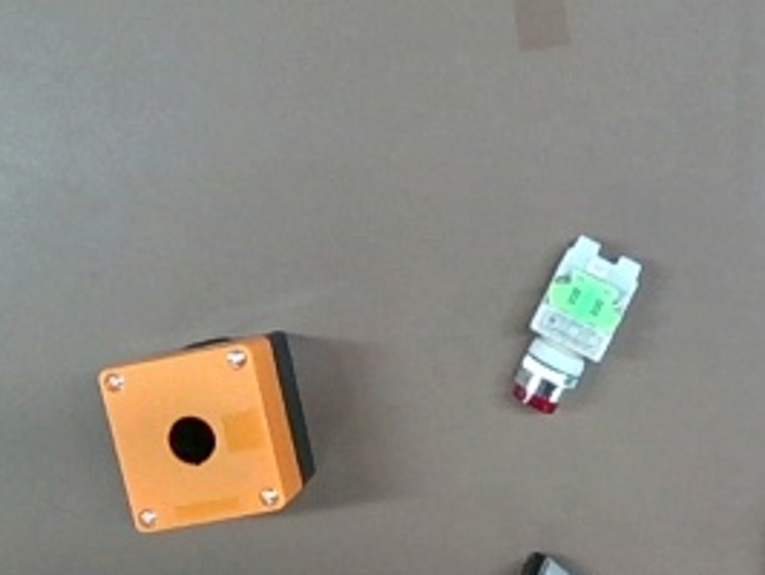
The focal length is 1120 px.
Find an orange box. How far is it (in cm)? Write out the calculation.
Pixel: (211, 441)
Endpoints: (190, 349), (226, 518)
Size in pixels = sqrt((226 - 190)^2 + (518 - 349)^2) = 173 px
Actual size ≈ 7.8 cm
Depth = focal length * actual size / size in pixels = 1120 * 7.8 / 173 = 50.5 cm
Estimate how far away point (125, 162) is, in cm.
54.1
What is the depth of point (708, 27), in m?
0.519
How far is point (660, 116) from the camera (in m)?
0.527
